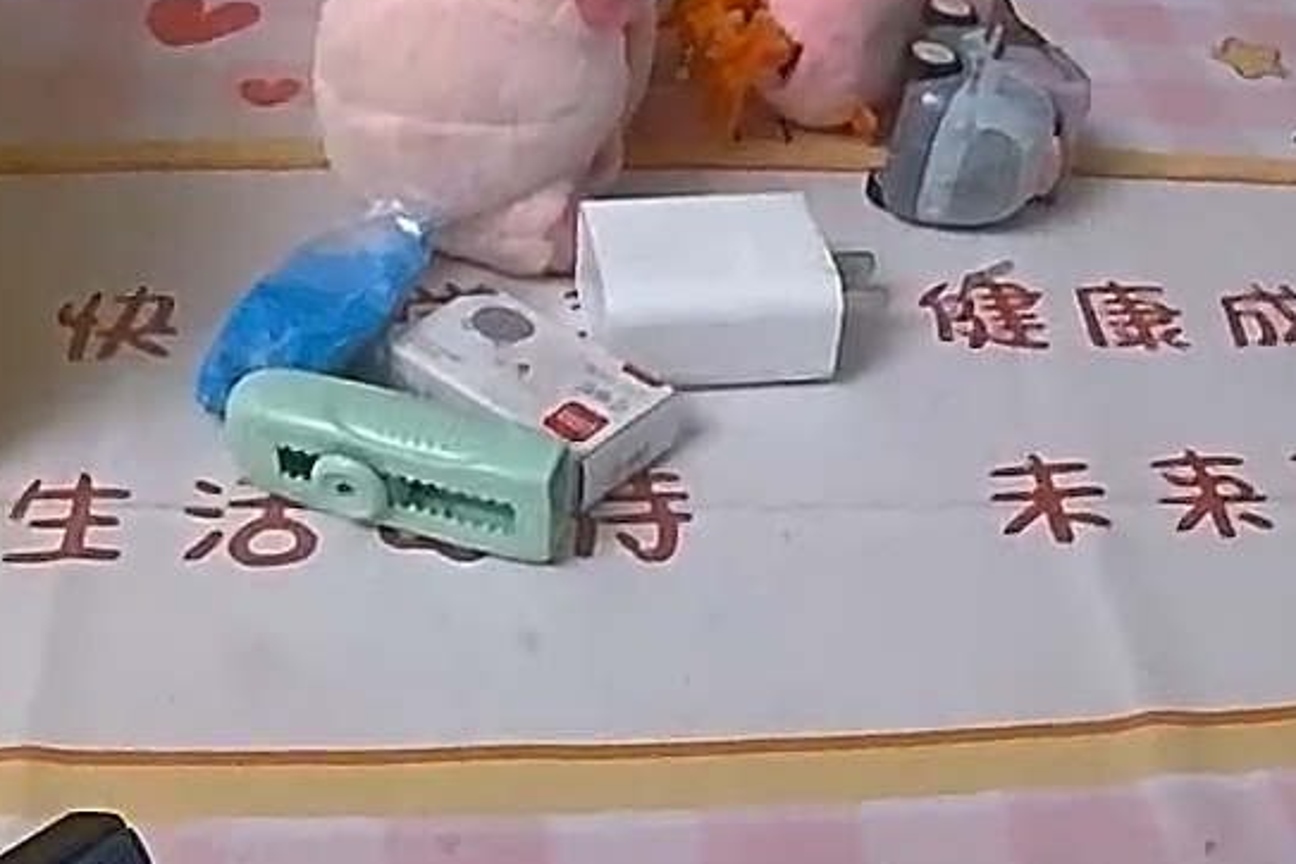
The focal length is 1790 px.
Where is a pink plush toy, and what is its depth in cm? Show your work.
Location: (488, 41)
Edge pixels: (321, 18), (627, 120)
Size in the image = √((627 − 321)² + (120 − 18)²) = 323 px
Actual size ≈ 7.1 cm
Distance from the camera = focal length × actual size / size in the image = 1790 × 7.1 / 323 = 39.3 cm
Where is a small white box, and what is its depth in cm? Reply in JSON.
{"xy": [500, 354], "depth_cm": 35.7}
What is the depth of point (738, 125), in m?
0.45
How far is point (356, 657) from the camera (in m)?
0.31
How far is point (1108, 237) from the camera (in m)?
0.44
